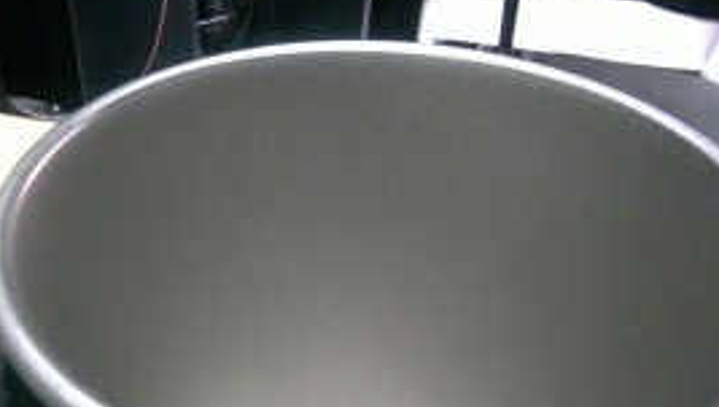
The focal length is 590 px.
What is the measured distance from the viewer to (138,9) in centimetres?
118.2

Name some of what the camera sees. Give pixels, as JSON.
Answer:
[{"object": "metal cup", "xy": [389, 268]}]

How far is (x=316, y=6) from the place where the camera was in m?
1.63

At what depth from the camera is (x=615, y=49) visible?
1.69m

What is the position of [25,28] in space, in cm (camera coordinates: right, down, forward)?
(-74.1, -39.2, 123.7)

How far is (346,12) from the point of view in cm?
161.3

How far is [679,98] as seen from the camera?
1.04 meters

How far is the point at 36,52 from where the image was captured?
4.165 feet

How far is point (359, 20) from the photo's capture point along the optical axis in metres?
1.62

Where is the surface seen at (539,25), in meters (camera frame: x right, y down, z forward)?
(0.465, -0.465, 1.640)

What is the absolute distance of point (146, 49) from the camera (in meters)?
1.24
